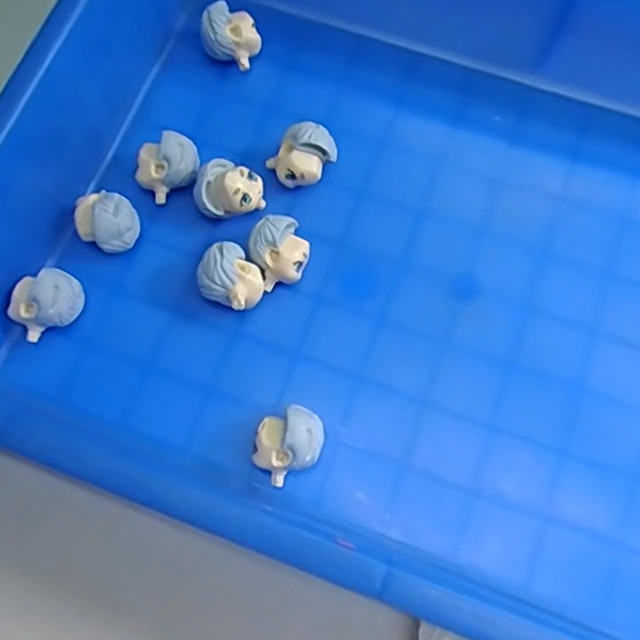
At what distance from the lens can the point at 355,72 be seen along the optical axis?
30.0 cm

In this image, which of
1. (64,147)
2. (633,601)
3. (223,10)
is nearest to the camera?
(633,601)

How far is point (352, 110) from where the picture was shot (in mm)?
290

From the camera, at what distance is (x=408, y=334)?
0.845 feet

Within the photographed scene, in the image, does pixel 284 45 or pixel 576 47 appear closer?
pixel 576 47

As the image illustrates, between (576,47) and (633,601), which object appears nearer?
(633,601)

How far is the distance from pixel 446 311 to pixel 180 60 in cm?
17.6

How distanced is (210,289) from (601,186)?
6.97 inches

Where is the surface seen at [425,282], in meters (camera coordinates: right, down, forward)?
(0.045, -0.016, 0.263)

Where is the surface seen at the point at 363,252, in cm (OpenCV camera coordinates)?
(1.9, -2.9, 26.7)

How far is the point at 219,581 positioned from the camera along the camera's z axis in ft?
0.771

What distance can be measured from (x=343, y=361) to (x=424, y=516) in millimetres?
68

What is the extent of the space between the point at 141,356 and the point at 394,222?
0.402ft

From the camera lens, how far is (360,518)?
23.4cm

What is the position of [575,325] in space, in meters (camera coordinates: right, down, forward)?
(0.107, 0.002, 0.257)

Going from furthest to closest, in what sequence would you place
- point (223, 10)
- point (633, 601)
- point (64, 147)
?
point (223, 10), point (64, 147), point (633, 601)

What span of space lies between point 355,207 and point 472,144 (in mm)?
63

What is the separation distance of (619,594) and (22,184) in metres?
0.271

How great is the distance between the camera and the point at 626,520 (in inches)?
9.08

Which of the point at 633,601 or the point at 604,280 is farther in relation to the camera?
the point at 604,280

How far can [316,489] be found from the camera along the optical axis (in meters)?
0.238

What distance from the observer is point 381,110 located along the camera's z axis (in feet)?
0.955

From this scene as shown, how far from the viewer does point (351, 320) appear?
0.260m
